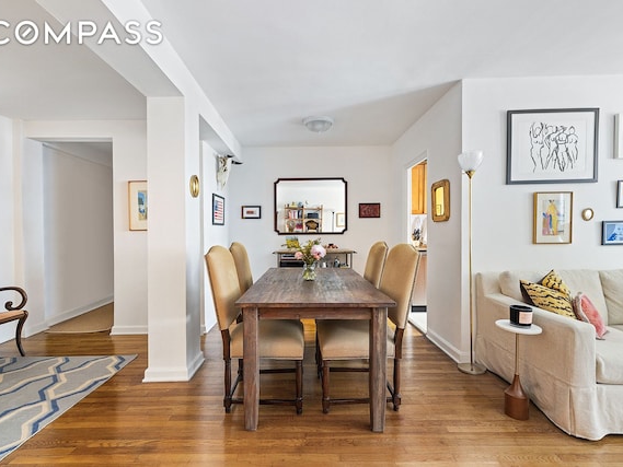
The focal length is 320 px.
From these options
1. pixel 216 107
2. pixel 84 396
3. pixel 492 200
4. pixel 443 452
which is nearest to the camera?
pixel 443 452

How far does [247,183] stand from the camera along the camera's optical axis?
4.94m

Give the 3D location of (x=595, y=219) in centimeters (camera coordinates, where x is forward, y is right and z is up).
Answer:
(264, 240, 12)

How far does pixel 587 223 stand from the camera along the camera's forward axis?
265 cm

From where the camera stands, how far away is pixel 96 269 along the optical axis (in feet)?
16.3

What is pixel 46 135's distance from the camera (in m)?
3.66

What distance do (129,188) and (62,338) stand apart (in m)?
1.79

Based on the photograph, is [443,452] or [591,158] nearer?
[443,452]

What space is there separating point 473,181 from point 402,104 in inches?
43.7

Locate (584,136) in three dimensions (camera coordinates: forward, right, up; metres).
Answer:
(2.61, 2.28, 0.81)

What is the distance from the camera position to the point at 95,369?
8.94ft

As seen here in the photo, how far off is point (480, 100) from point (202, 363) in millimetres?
3316

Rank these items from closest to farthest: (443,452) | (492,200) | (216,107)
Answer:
(443,452), (492,200), (216,107)

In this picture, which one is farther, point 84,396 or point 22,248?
point 22,248

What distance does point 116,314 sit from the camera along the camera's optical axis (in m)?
3.73

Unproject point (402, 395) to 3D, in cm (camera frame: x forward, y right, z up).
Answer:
(225, 65, -115)

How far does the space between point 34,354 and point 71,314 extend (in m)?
1.48

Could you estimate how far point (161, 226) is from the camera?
252cm

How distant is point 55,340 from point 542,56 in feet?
17.1

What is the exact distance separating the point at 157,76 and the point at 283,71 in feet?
3.02

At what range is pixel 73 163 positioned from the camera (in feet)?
14.7

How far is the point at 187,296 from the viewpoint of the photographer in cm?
257

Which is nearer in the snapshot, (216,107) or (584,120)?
(584,120)
